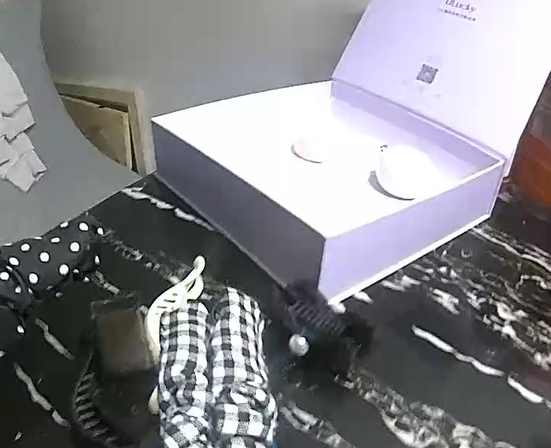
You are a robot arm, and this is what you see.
Input: Tell me if the surface at (417, 130) is farther away than the surface at (199, 242).
Output: yes
Input: From this vantage point, how far off is the surface at (279, 80) in cm? Roughly is fine.
Output: 75 cm
Input: Is the surface at (363, 341) further back in the scene than the surface at (101, 50)?
Output: no
Input: If you measured from the camera, would the surface at (374, 136) or the surface at (203, 202) be closer?
Output: the surface at (203, 202)
